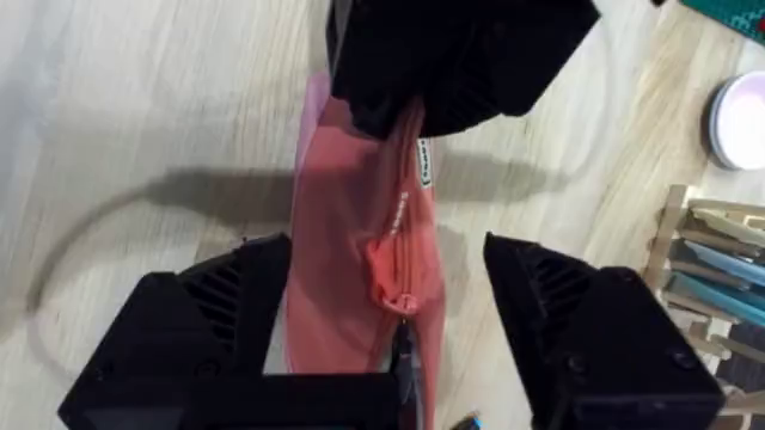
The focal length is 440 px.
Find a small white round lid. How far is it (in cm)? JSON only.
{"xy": [735, 120], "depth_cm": 35.2}
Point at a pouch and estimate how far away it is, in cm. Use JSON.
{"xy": [353, 227], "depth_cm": 21.5}
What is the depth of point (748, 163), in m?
0.356
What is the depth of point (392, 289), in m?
0.204
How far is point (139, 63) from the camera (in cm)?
24.6
